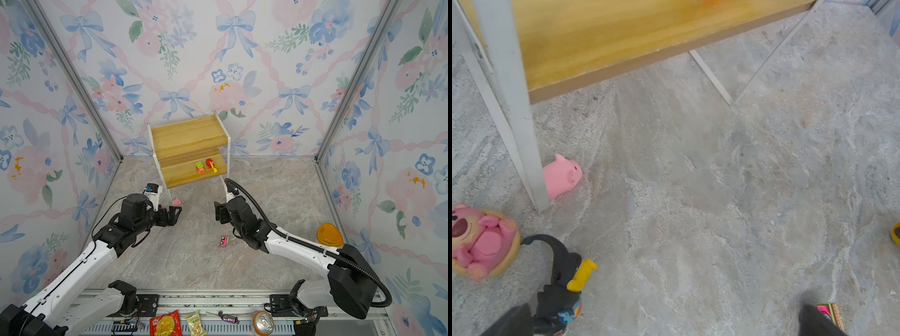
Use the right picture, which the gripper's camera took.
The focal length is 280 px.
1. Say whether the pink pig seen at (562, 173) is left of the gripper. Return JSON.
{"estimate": true}
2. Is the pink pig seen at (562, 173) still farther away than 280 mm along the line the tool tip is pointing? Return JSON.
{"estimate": false}
